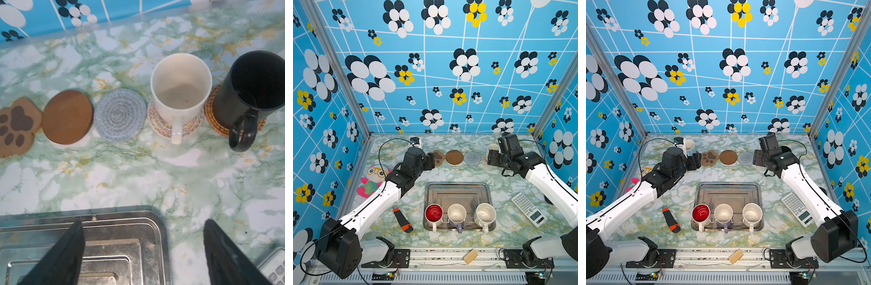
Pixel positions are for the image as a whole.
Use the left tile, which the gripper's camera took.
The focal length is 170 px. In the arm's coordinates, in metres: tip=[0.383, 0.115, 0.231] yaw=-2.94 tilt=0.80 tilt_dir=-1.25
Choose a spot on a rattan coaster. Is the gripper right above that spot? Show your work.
Rattan coaster: pixel (213, 113)
Where the gripper would land: (154, 205)
Gap right in the image ≈ 0.113 m
Gap up in the image ≈ 0.152 m
Image right, in the arm's axes = (cos(yaw), sin(yaw)) = (cos(-2.94), sin(-2.94)) = (-0.980, -0.200)
Image up, in the arm's axes = (-sin(yaw), cos(yaw)) = (0.200, -0.980)
Move = gap right * image right + gap up * image up = 0.113 * (-0.980, -0.200) + 0.152 * (0.200, -0.980) = (-0.080, -0.172) m
New position = tip + move = (0.383, 0.115) + (-0.080, -0.172) = (0.303, -0.057) m
Distance to move = sqrt((-0.080)^2 + (-0.172)^2) = 0.190 m
Lined up (within 0.02 m)? 0.190 >= 0.02, so no
